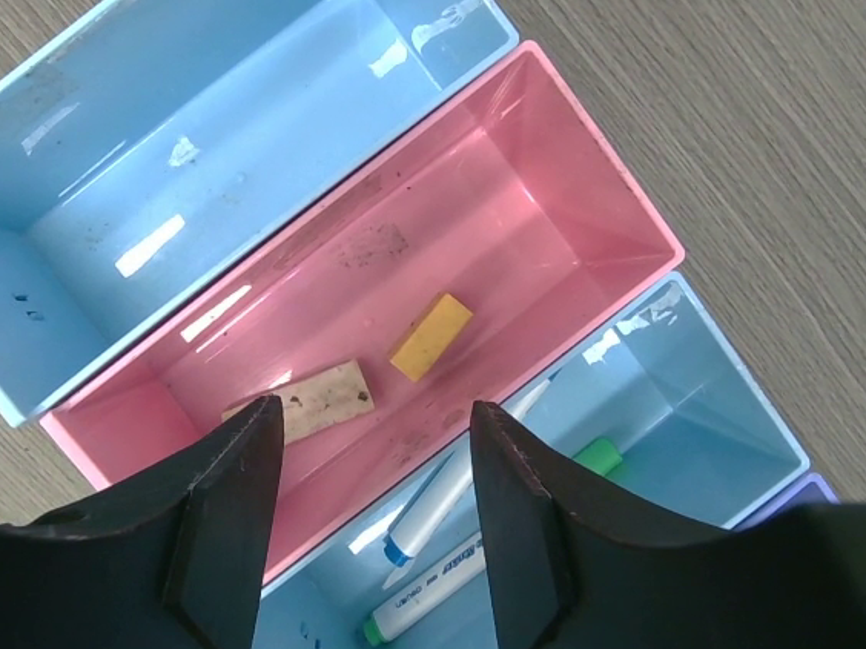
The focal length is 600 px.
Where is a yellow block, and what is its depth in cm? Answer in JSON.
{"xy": [447, 316], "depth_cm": 21.0}
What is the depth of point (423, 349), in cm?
21.1
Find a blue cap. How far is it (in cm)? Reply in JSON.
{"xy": [392, 551], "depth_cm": 23.1}
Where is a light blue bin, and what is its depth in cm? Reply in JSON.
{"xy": [204, 103], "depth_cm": 22.1}
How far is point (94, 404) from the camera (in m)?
0.176
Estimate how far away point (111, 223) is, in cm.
22.3
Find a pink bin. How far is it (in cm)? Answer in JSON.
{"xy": [504, 206], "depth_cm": 23.0}
